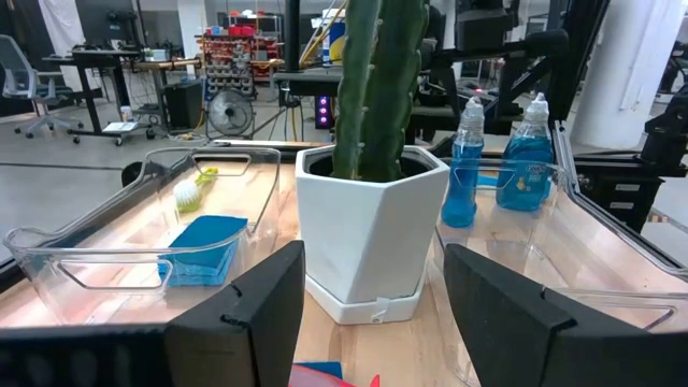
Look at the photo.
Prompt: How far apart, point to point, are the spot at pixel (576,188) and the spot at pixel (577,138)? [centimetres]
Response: 368.3

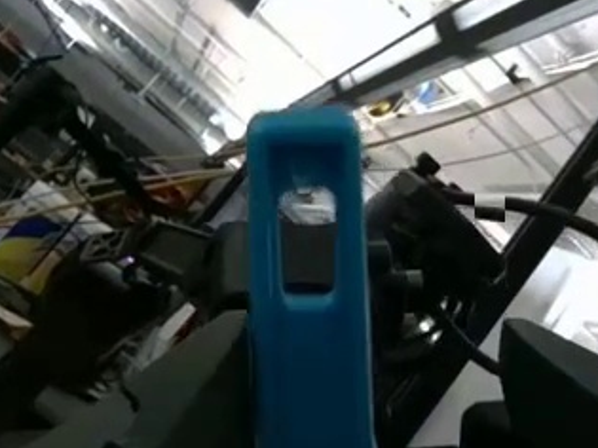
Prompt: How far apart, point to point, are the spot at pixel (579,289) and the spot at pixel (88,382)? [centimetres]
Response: 274.0

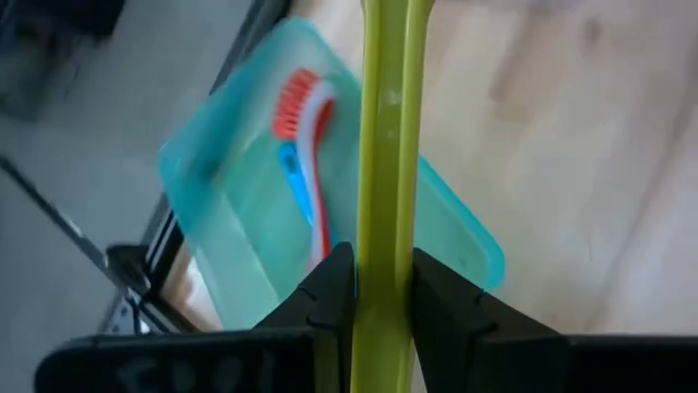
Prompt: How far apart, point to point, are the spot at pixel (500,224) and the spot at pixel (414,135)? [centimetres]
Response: 21.7

